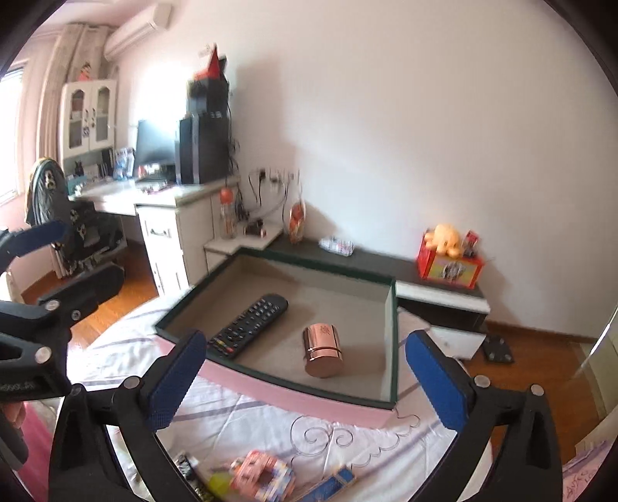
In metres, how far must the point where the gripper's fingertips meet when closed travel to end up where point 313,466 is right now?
0.161

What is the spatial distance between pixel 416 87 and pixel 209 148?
1.096 metres

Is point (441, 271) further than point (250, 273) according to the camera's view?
Yes

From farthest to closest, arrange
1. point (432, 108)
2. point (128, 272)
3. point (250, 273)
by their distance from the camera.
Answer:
point (128, 272), point (432, 108), point (250, 273)

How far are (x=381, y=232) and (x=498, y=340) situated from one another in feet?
3.770

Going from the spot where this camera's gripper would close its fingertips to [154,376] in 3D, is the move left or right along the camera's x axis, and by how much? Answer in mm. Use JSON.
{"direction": "left", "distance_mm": 54}

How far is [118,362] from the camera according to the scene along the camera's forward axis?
0.752 ft

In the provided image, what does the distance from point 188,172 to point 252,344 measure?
1051mm

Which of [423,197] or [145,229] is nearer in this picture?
[145,229]

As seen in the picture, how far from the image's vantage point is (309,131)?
3.626 feet

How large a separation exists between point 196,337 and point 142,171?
197.5 cm

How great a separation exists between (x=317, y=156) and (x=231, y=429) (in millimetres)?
1222

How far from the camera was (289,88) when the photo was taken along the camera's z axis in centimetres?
101.6

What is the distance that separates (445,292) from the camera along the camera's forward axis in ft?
3.235

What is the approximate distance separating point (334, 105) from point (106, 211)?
55.96 inches

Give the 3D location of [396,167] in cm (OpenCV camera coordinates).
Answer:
(46.4, -49.3, 107.2)

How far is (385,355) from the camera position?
289mm

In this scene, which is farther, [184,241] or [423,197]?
[423,197]

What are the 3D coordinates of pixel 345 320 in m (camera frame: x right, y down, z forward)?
(0.064, 0.086, 0.355)

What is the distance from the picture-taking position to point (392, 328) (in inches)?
11.34

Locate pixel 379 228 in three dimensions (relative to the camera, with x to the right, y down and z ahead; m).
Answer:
(0.408, -0.193, 1.242)

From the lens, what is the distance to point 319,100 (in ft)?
3.332

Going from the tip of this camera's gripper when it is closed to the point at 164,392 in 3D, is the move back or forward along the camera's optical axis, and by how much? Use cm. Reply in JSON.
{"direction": "back", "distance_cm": 6.6}

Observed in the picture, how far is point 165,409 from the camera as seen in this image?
0.061 metres

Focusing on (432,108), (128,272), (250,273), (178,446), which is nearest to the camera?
(178,446)

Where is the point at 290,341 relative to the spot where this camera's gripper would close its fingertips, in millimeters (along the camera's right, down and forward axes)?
(-20, 68, 182)

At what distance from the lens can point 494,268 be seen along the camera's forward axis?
1.112 m
